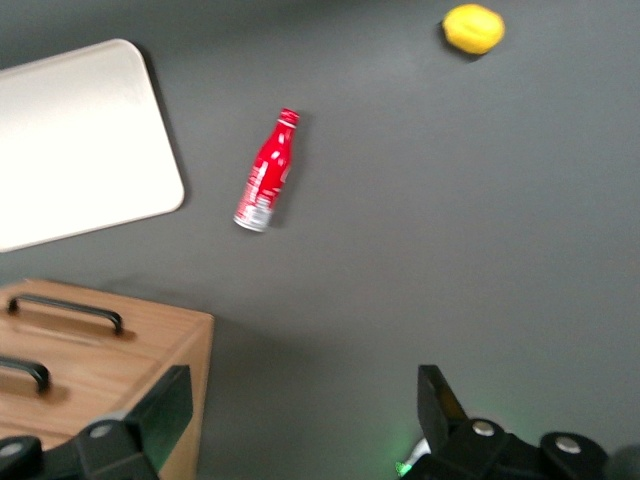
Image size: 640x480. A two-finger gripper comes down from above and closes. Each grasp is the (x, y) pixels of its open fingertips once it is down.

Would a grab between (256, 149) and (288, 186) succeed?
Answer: Yes

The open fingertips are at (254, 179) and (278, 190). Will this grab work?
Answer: No

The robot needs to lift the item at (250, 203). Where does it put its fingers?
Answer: [[250, 162], [292, 180]]

